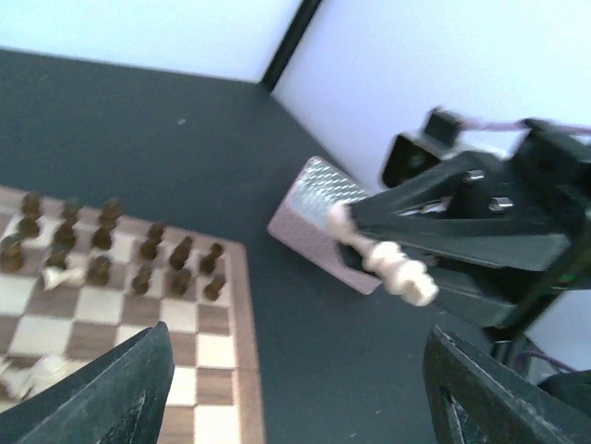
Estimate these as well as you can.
<question>distance from camera to the point at [158, 123]? Reply in plain English.</question>
<answer>Somewhere near 52.3 cm.</answer>
<question>Camera distance of the point at [304, 374]? Reply in plain English.</question>
<answer>Looks like 36.0 cm.</answer>
<question>What's the camera depth reading for the point at [333, 285]? Reply in plain English.</question>
<answer>47.9 cm, roughly.</answer>
<question>What distance is there between the point at [322, 136] and the point at [54, 429]? Reply in plain English.</question>
<answer>I get 81.6 cm.</answer>
<question>What's the depth to the point at [418, 155]? Reply in plain English.</question>
<answer>Roughly 22.6 cm.</answer>
<question>Which of the point at [318, 283] or the point at [322, 136] is the shorter distance from the camera? Reply in plain English.</question>
<answer>The point at [318, 283], by the look of it.</answer>
<question>Distance of the point at [418, 155] relative to the point at [318, 283]? Reply in plain English.</question>
<answer>Somewhere around 27.0 cm.</answer>
<question>What is the depth value of the point at [54, 429]? Reply in plain English.</question>
<answer>Approximately 5.2 cm.</answer>
